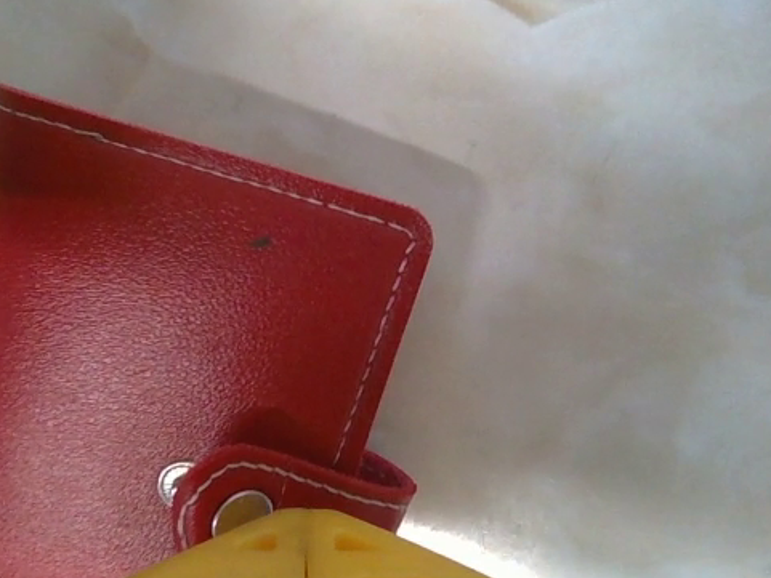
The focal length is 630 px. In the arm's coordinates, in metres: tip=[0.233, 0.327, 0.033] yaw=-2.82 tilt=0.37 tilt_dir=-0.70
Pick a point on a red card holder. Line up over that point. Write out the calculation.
Red card holder: at (188, 314)
Going straight down, the gripper lands at: (333, 478)
Error right in the picture: about -0.020 m
Error up in the picture: about 0.033 m
Picture right, in the arm's axes = (cos(yaw), sin(yaw)) = (cos(-2.82), sin(-2.82)) = (-0.949, -0.316)
Picture up, in the arm's axes = (-sin(yaw), cos(yaw)) = (0.316, -0.949)
Move = error right * picture right + error up * picture up = -0.020 * (-0.949, -0.316) + 0.033 * (0.316, -0.949) = (0.029, -0.025) m
New position = tip + move = (0.233, 0.327) + (0.029, -0.025) = (0.262, 0.302) m
Distance to move = sqrt(0.029^2 + (-0.025)^2) = 0.038 m
Lined up before the move (within 0.02 m)? 0.038 >= 0.02, so no
